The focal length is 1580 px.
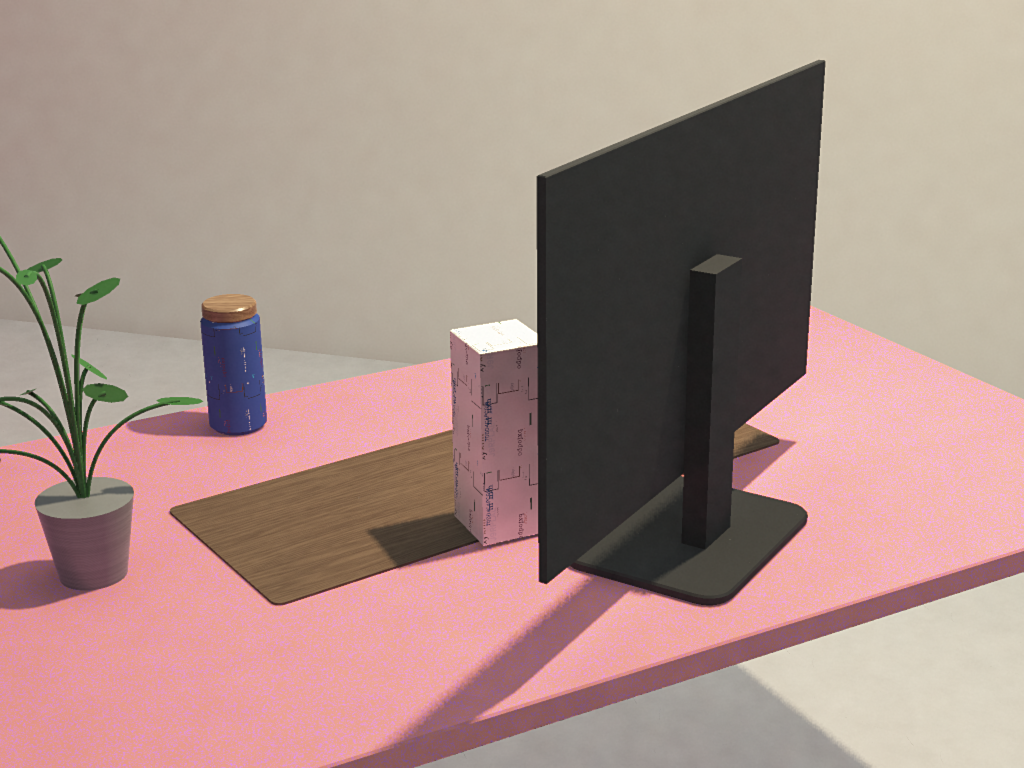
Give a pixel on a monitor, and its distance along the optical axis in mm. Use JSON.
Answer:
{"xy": [674, 339], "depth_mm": 1395}

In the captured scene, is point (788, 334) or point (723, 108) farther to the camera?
point (788, 334)

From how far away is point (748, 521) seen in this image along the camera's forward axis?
153.2 centimetres

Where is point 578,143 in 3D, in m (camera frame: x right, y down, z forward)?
(0.164, -0.592, 3.888)

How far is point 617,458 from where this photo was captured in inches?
52.80

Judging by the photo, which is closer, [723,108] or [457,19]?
[723,108]

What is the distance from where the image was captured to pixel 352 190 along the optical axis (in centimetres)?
412.7

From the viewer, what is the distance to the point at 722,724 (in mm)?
2653

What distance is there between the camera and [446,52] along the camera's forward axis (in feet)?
12.832

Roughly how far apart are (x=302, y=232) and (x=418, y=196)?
358 millimetres

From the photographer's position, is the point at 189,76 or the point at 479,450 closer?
the point at 479,450

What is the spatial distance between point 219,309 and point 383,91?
7.815ft

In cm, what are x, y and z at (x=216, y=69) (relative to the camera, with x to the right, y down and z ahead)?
(-77.2, -82.2, 412.6)

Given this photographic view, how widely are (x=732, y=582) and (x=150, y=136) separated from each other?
318.8 centimetres

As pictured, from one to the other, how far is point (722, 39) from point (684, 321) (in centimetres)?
242.5

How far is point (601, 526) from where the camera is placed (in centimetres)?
134.0

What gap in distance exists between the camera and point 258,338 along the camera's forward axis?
174.3cm

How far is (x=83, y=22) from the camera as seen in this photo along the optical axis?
4.200 metres
